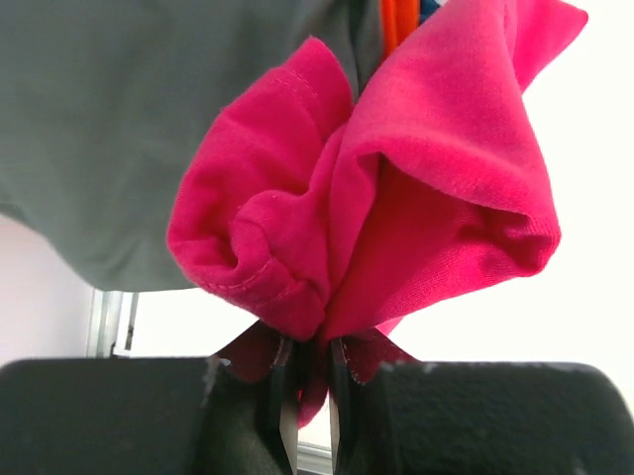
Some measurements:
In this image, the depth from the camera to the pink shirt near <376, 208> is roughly 0.11m.
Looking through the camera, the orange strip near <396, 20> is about 0.20m away.
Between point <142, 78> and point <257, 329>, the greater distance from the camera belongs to point <142, 78>.
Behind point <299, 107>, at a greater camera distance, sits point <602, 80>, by 0.17m.
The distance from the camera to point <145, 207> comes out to 0.23m.
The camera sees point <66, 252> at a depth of 0.23m.
